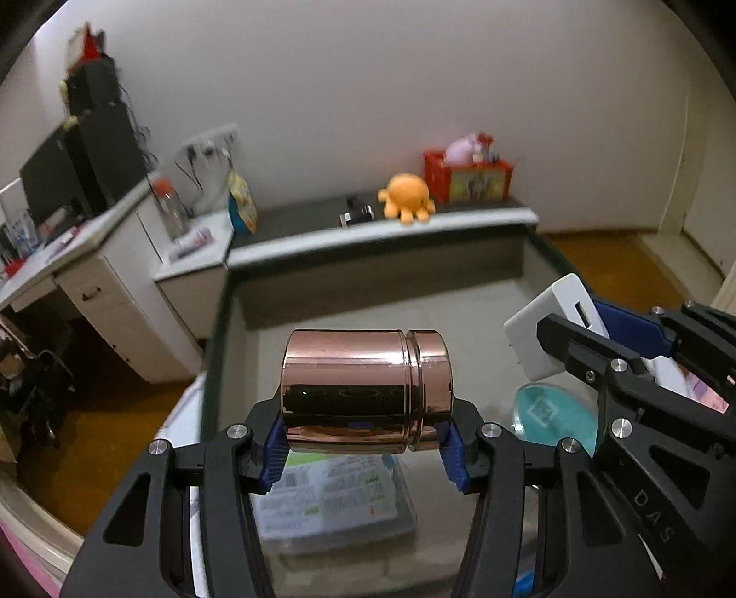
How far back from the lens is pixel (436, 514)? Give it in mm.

It's 125 millimeters away.

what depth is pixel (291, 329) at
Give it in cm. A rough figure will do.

Maybe 23 centimeters.

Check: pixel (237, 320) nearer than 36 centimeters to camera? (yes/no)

yes

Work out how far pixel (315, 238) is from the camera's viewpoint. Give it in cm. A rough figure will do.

About 90 centimeters.

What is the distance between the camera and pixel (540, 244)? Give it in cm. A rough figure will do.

Somewhere near 21 centimeters.

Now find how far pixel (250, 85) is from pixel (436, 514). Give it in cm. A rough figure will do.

It's about 118 centimeters.

